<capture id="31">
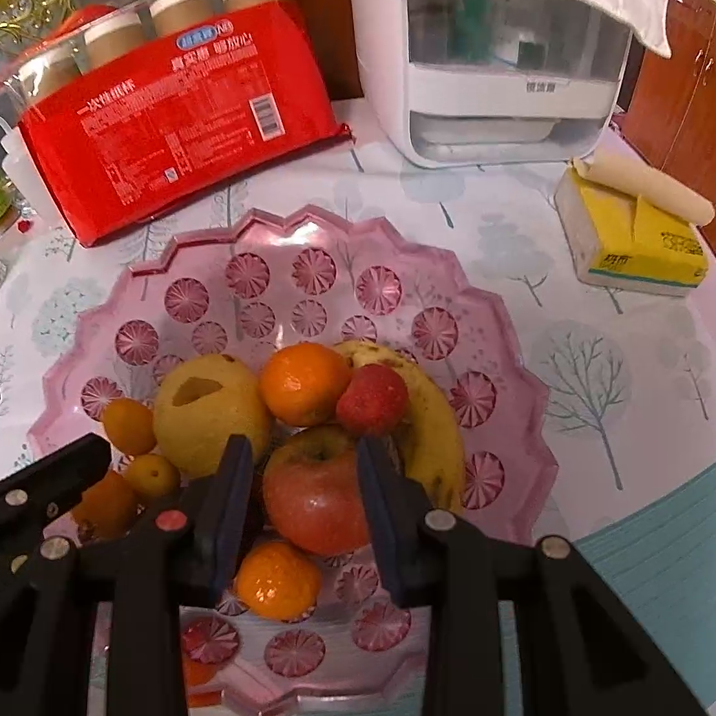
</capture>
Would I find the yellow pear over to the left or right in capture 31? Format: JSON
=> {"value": "left"}
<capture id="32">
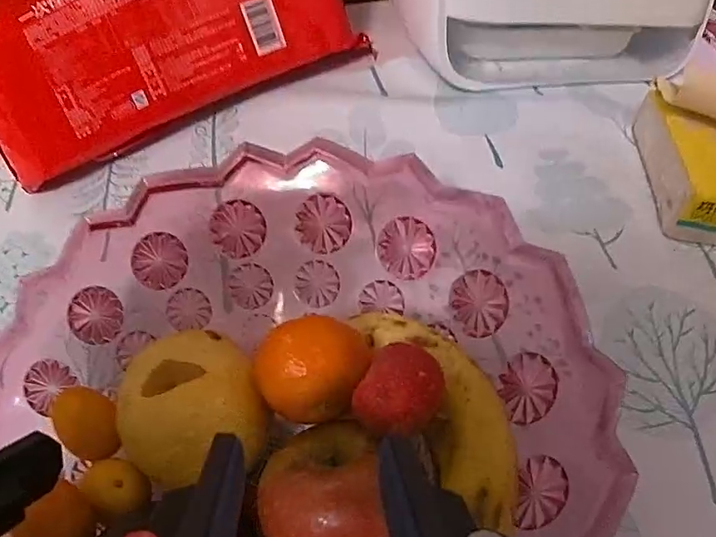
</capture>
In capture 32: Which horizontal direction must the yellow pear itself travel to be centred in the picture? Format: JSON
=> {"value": "right"}
